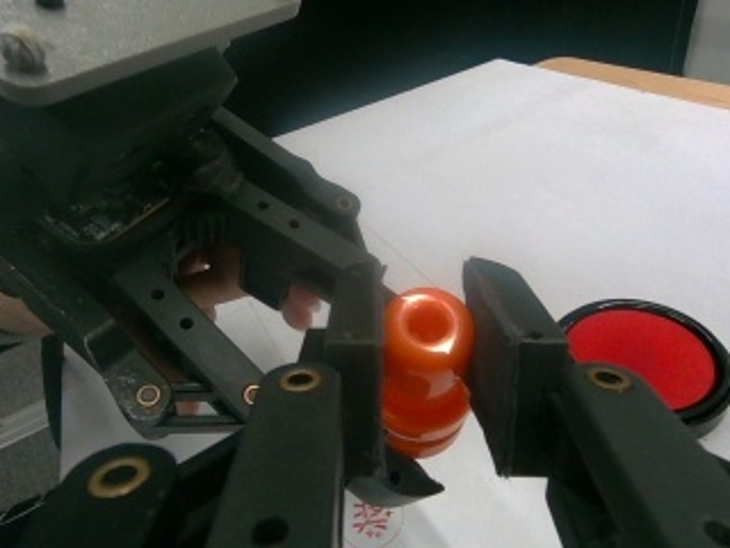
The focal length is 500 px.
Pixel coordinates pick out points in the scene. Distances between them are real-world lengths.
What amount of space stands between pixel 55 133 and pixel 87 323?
39mm

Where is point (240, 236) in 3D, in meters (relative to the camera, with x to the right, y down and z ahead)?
(-0.036, -0.011, 0.146)

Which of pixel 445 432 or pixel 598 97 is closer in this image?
pixel 445 432

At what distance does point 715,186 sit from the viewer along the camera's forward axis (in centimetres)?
30.1

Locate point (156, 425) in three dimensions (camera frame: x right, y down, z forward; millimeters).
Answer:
(-45, 33, 108)

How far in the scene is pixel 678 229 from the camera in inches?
10.82

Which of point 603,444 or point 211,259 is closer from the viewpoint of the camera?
point 603,444

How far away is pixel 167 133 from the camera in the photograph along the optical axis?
0.110 metres

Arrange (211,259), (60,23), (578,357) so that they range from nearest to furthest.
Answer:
(60,23), (211,259), (578,357)

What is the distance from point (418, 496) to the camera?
110 mm

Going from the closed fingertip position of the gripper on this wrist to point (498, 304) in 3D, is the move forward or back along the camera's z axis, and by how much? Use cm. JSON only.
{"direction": "back", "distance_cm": 3.5}

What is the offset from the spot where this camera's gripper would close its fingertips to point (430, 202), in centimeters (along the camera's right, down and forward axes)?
(3.4, -5.7, 23.7)

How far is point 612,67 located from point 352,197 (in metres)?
0.529

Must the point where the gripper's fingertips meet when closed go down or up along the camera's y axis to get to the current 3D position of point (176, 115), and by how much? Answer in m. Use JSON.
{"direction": "up", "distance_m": 0.039}

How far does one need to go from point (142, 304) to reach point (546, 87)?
470 mm

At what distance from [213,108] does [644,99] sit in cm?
42.5

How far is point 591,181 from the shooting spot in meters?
0.331

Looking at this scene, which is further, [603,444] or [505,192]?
[505,192]

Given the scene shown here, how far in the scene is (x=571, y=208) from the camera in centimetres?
31.1

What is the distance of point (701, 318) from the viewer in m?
0.221

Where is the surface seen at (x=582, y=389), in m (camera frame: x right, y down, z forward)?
(0.029, 0.015, 0.065)

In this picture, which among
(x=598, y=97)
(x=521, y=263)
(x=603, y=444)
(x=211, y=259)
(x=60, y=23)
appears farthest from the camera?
(x=598, y=97)

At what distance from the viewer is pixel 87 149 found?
91mm

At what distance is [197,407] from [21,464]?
3.964 ft

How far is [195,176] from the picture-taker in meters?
0.129

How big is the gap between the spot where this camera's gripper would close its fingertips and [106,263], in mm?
74

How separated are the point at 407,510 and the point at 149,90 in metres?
0.157
